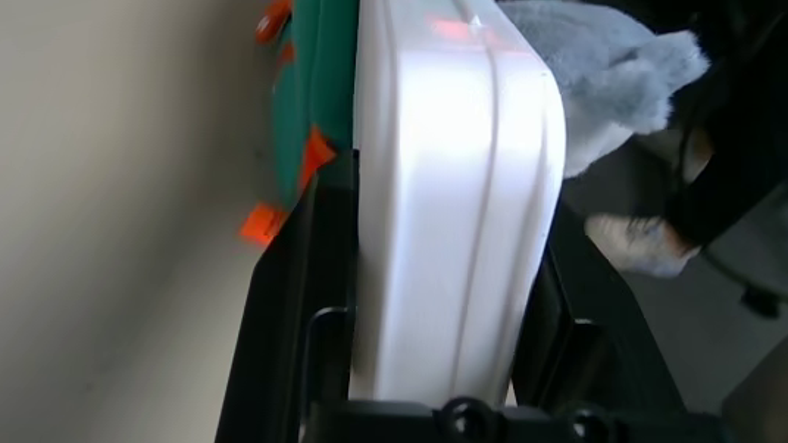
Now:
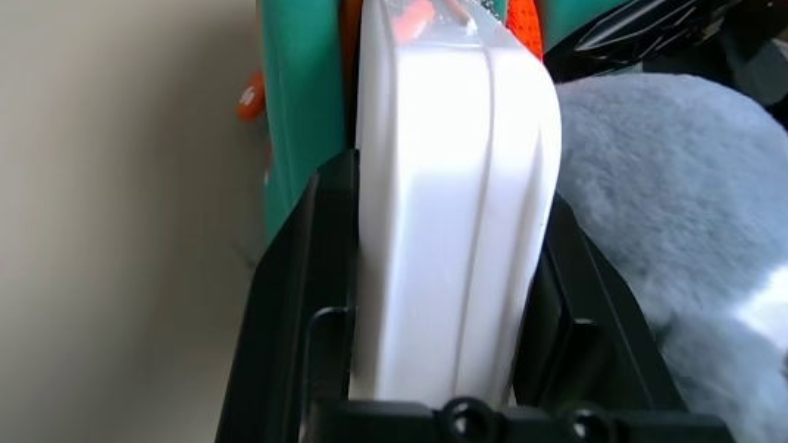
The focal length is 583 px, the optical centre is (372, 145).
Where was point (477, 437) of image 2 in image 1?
on the gripper
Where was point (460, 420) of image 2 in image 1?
on the gripper
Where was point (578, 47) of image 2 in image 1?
out of view
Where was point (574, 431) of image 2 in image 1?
on the gripper
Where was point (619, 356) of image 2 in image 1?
on the gripper
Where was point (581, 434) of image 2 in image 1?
on the gripper
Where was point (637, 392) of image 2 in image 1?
on the gripper
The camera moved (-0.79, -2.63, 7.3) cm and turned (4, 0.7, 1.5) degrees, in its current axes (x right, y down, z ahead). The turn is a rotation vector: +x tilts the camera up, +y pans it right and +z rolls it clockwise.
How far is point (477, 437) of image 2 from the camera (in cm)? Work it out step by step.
Match in image 1: it moves with the camera, so can't triangulate
Depth by eye ≈ 6.2 cm
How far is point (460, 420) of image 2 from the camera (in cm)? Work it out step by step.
Match in image 1: it moves with the camera, so can't triangulate
Depth by eye ≈ 6.2 cm
